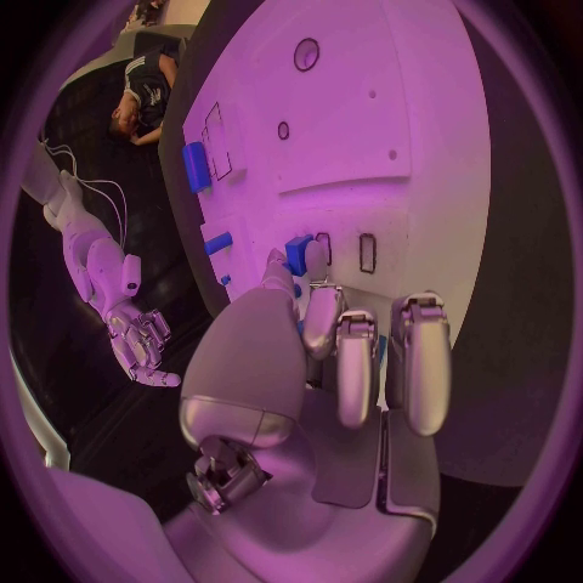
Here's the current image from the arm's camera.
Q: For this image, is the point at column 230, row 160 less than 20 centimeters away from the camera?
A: Yes
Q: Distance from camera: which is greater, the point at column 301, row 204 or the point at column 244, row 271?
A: The point at column 244, row 271
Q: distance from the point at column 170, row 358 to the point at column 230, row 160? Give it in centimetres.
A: Around 112.9 centimeters
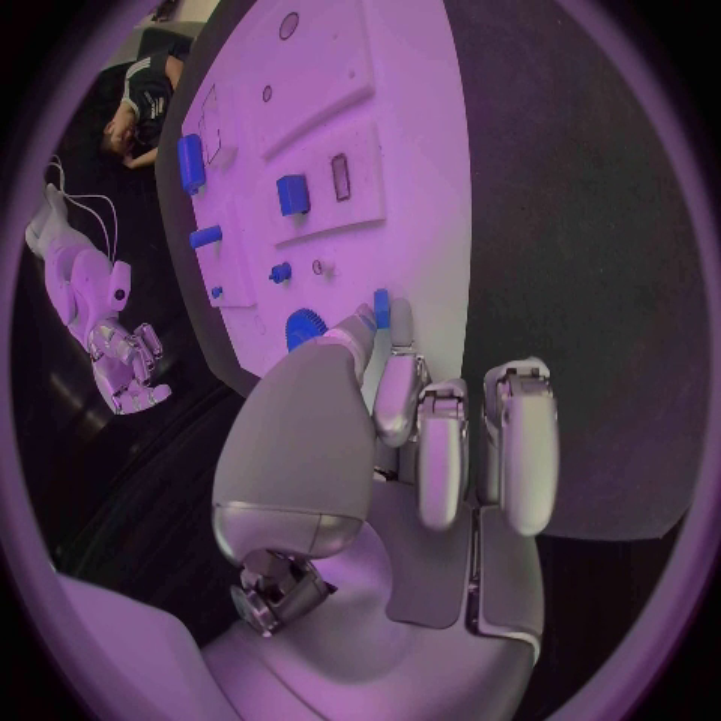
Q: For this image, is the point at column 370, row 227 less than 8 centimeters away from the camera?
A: No
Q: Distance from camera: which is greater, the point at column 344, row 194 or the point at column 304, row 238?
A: The point at column 304, row 238
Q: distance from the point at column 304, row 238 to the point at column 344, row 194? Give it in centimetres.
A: Around 5.7 centimeters
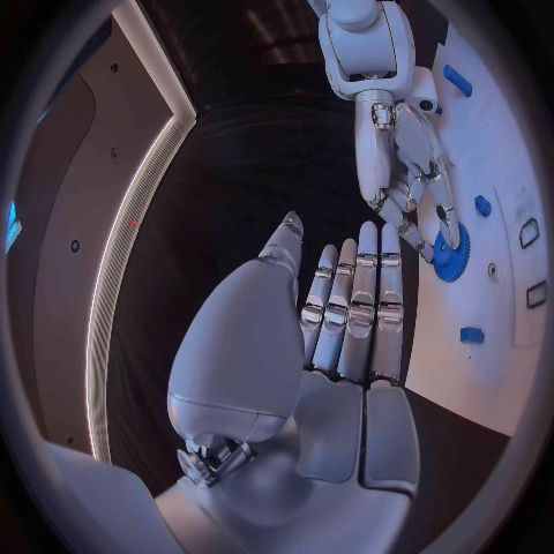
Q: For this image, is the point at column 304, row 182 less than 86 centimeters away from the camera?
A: Yes
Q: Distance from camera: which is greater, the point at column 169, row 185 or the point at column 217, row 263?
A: The point at column 169, row 185
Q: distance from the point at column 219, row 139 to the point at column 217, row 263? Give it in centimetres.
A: Around 80.9 centimeters
